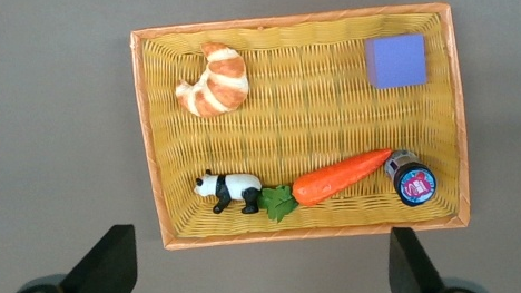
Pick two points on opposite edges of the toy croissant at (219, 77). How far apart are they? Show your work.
True size ≈ 9.7 cm
Edges: (197, 115), (236, 51)
Size in the image = √((236 - 197)² + (115 - 51)²) = 75 px
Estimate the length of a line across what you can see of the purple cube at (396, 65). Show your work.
True size ≈ 5.9 cm
Edges: (393, 37), (399, 85)
Size in the image = √((399 - 393)² + (85 - 37)²) = 48 px
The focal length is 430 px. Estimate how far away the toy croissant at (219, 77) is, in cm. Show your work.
Depth = focal length · true size / size in the image = 430 · 9.7 / 75 = 55.6 cm
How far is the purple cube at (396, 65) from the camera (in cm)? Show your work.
Depth = focal length · true size / size in the image = 430 · 5.9 / 48 = 52.9 cm
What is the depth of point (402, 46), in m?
0.521
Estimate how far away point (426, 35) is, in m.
0.550
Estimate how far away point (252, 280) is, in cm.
62.6
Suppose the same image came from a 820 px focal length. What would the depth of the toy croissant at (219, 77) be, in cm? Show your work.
Depth = focal length · true size / size in the image = 820 · 9.7 / 75 = 106.1 cm
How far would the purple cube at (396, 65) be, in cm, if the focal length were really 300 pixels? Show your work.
Depth = focal length · true size / size in the image = 300 · 5.9 / 48 = 36.9 cm
